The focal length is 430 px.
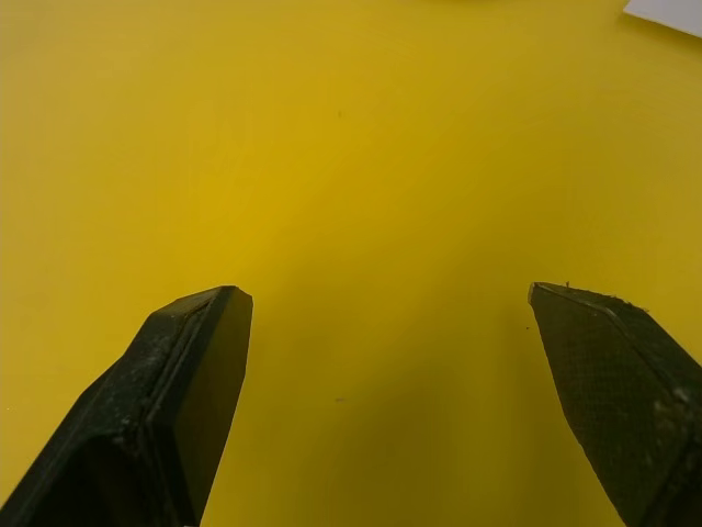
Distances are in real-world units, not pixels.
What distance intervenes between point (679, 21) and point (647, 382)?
6.19 inches

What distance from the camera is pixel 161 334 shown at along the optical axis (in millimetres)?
70

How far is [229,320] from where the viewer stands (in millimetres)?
84

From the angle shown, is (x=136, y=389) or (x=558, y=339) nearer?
(x=136, y=389)

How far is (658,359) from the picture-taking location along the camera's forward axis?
0.063 m

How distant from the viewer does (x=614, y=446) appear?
0.069 metres

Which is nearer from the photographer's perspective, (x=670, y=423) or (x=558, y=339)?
(x=670, y=423)

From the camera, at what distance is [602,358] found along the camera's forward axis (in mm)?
73

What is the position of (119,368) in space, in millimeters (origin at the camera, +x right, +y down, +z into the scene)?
(-34, 15, 63)

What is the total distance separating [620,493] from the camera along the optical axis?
68mm

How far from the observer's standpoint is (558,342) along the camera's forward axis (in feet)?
0.290

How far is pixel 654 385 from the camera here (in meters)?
0.061

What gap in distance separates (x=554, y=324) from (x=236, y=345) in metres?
0.066

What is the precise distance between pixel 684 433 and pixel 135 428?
0.072 meters

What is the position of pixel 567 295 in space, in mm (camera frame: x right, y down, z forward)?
(43, 6, 86)

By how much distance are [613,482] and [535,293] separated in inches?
1.56

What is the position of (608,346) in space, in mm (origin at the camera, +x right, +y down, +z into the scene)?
(43, 14, 71)

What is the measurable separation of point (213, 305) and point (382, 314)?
4.5 cm

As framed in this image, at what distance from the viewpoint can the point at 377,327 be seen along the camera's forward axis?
0.106 m
